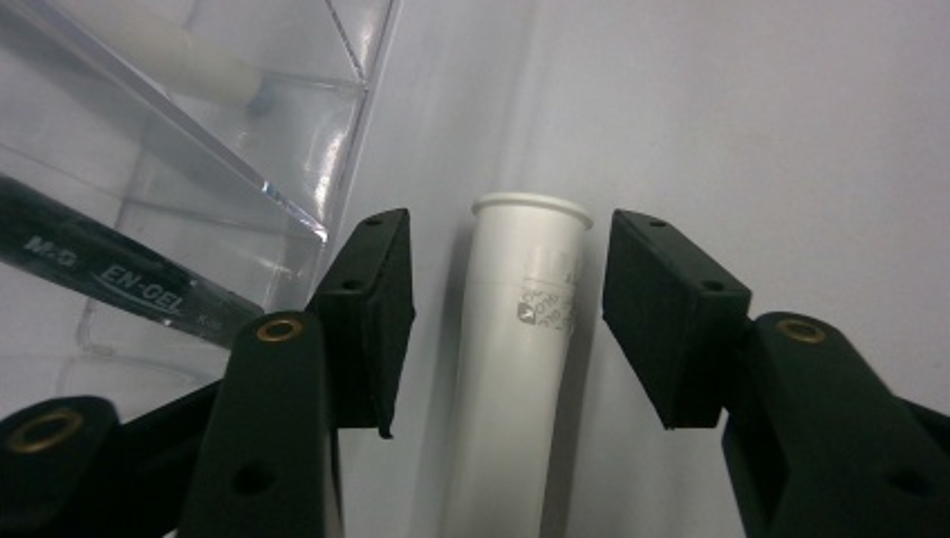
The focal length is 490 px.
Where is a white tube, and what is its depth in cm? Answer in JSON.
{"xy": [532, 227], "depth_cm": 9.6}
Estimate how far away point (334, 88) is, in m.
0.133
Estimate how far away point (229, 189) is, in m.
0.129
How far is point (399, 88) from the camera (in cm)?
13.2
